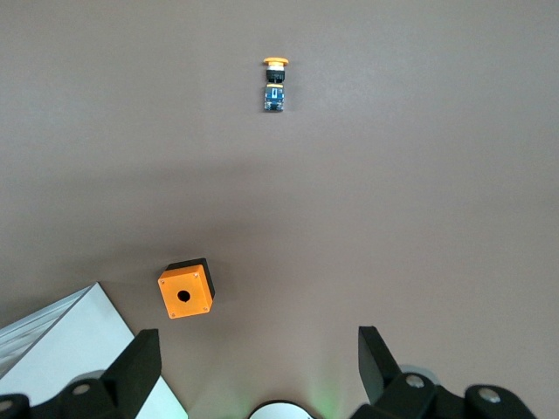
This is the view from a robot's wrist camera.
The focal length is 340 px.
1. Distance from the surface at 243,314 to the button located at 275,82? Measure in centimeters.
Approx. 42.3 cm.
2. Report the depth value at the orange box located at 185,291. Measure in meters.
Approx. 0.581 m.
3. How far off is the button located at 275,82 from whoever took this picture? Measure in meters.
Approx. 0.514 m.
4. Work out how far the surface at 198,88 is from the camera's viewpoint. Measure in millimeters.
Approx. 542 mm.
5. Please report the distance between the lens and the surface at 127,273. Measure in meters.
Approx. 0.623 m.
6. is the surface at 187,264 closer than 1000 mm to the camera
Yep.
